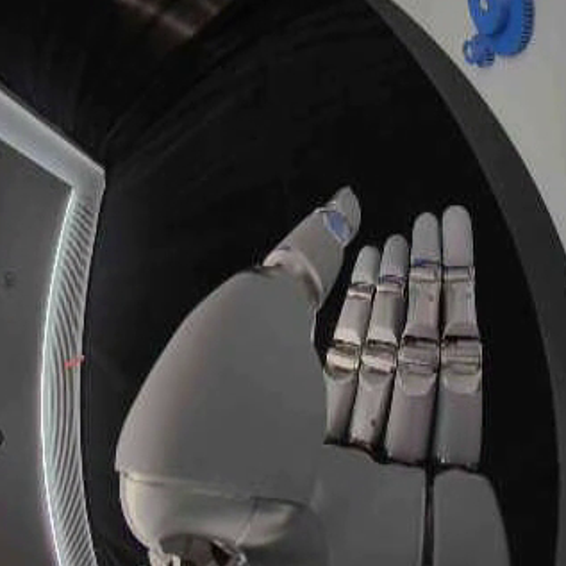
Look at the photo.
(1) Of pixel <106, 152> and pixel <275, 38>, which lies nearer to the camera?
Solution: pixel <275, 38>
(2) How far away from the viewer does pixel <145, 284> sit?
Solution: 1115 millimetres
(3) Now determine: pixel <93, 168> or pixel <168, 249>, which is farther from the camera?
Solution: pixel <93, 168>
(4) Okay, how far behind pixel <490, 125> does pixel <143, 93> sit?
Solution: 1264 millimetres
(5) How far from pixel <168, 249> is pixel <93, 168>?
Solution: 1556 millimetres
